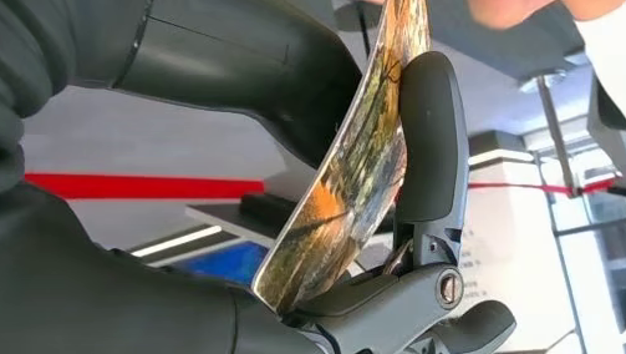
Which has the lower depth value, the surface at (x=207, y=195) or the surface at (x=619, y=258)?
The surface at (x=207, y=195).
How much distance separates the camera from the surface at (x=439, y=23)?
About 8.6 ft.
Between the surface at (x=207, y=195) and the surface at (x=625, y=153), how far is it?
About 8.9 ft.
